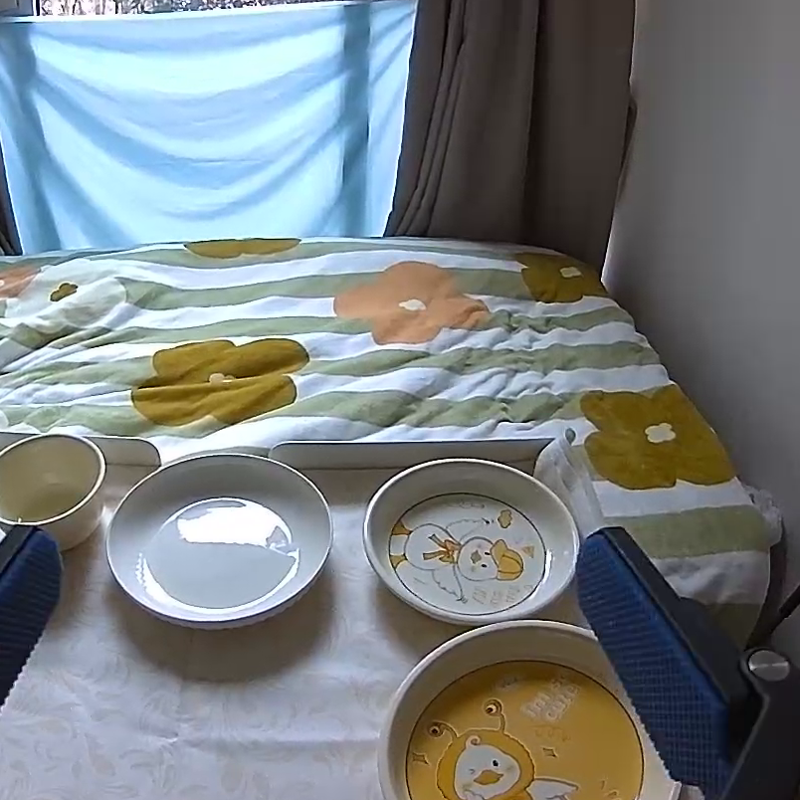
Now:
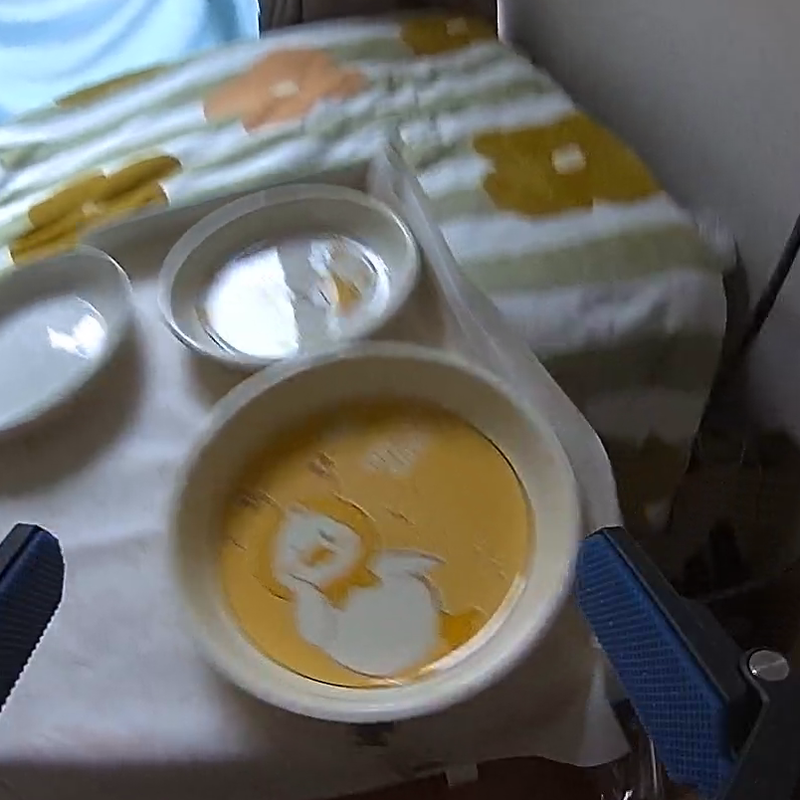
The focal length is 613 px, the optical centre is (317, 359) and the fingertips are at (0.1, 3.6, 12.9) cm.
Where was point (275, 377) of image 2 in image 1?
[467, 638]
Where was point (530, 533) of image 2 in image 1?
[641, 770]
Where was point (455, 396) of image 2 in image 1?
[601, 669]
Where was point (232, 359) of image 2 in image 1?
[418, 604]
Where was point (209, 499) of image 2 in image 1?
[409, 725]
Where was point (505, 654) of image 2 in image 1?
out of view
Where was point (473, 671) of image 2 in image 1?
out of view
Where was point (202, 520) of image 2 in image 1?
[403, 742]
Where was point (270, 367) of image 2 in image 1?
[458, 625]
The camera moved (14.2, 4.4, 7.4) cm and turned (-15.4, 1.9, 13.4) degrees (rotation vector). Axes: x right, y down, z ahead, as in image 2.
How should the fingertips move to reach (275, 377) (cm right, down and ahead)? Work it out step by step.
Match in image 1: (467, 638)
Lens distortion: too large to triangulate
Estimated depth ≈ 33.1 cm
Right of the camera = (x - centre x) * depth / focal length = (275 - 317) * 33.1 / 613 = -2.3 cm
Down from the camera = (y - centre y) * depth / focal length = (377 - 359) * 33.1 / 613 = 1.0 cm
Offset = (right, down, depth) - fingertips = (-2.3, 1.0, 33.1) - (0.1, 3.6, 12.9) = (-2.4, -2.6, 20.2) cm
Between the fingers? no
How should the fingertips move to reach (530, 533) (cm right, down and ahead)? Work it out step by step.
Match in image 1: (641, 770)
Lens distortion: too large to triangulate
Estimated depth ≈ 26.6 cm
Right of the camera ≈ 10.0 cm
Down from the camera ≈ 8.1 cm
Offset = (right, down, depth) - fingertips = (10.0, 8.1, 26.6) - (0.1, 3.6, 12.9) = (9.9, 4.5, 13.7) cm
Between the fingers? no
